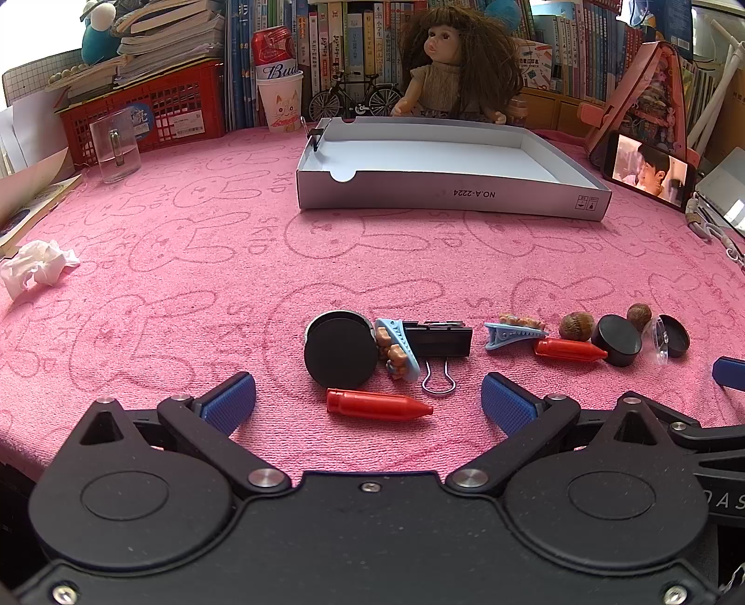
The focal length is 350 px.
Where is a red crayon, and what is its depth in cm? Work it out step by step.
Location: (378, 404)
Opposite edges: (326, 401), (433, 412)
Size in pixels = √((433 − 326)² + (412 − 401)²) = 108 px
Real size ≈ 4.6 cm
Depth = focal length × real size / size in pixels = 350 × 4.6 / 108 = 14.9 cm
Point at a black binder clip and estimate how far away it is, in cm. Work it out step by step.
Location: (438, 342)
Opposite edges: (437, 321), (437, 396)
Size in pixels = 396 − 321 = 75 px
Real size ≈ 3.6 cm
Depth = focal length × real size / size in pixels = 350 × 3.6 / 75 = 16.8 cm
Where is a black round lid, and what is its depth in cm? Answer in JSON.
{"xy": [341, 350], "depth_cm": 15.6}
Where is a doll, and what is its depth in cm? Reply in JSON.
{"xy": [459, 61], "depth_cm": 42.9}
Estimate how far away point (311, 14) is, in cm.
45.6
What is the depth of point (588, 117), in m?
0.428
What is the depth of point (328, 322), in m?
0.161
